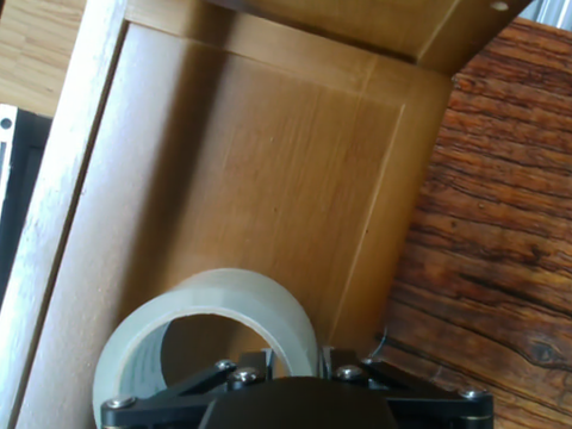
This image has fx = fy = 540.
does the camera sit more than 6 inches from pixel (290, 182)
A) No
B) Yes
B
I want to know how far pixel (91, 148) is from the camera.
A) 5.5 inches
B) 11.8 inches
B
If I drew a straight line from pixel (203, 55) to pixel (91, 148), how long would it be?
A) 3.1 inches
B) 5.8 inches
A
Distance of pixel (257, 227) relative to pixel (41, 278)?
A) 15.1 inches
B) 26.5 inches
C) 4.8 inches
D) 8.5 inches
C
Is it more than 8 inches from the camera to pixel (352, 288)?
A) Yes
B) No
A
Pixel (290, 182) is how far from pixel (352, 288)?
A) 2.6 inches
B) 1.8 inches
A
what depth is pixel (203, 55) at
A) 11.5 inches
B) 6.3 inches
A
